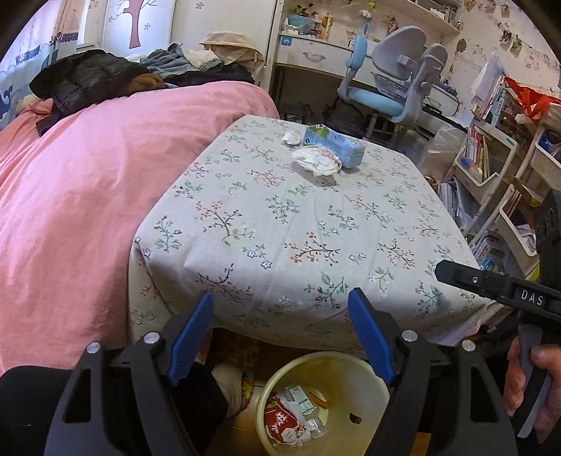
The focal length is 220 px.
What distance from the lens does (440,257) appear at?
25.6 centimetres

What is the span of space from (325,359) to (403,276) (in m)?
0.200

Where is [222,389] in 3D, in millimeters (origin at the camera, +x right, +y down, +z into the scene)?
(-107, 295, 316)

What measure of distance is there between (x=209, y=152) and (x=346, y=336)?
36.0cm

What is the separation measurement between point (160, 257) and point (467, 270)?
0.271 metres

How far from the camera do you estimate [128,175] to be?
0.779ft

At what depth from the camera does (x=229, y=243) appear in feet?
0.703

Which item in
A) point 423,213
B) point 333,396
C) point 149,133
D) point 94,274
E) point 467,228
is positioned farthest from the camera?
point 467,228

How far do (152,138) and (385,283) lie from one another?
394 mm

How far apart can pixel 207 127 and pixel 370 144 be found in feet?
1.415

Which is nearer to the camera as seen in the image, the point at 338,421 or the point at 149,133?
the point at 149,133

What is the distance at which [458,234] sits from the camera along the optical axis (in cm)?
31.2

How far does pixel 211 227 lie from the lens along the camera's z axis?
225 mm

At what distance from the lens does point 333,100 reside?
1542 mm

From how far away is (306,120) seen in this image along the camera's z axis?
147.4 centimetres

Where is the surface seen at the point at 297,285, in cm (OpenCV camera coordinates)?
(1.6, 5.3, 19.8)

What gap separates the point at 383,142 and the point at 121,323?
1689mm

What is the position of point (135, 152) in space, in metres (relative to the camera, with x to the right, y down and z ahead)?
(-0.214, -0.114, 0.263)

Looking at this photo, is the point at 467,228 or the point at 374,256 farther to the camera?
the point at 467,228

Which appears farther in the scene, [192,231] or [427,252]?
[427,252]

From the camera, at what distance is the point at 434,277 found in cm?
22.4

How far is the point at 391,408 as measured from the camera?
0.038m

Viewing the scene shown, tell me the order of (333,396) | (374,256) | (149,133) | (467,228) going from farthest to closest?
(467,228), (333,396), (149,133), (374,256)
